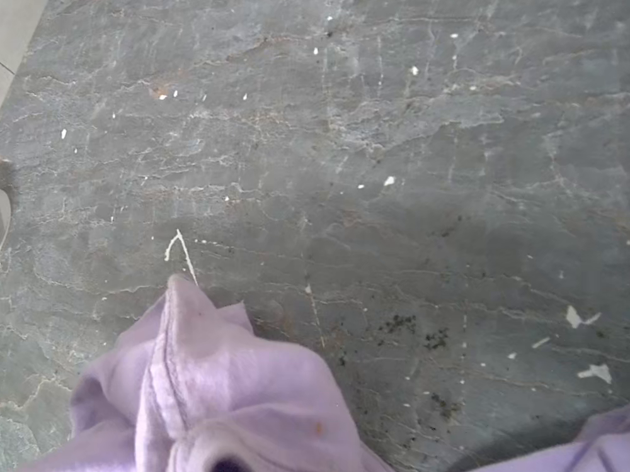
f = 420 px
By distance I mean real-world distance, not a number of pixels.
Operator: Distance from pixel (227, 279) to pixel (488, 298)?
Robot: About 153 mm.
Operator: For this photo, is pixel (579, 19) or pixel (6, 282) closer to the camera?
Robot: Pixel (579, 19).
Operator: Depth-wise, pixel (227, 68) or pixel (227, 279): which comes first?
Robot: Pixel (227, 279).
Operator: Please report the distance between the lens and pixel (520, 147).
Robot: About 270 mm.
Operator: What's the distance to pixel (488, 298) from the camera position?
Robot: About 248 mm.
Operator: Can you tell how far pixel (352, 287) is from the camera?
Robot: About 268 mm.
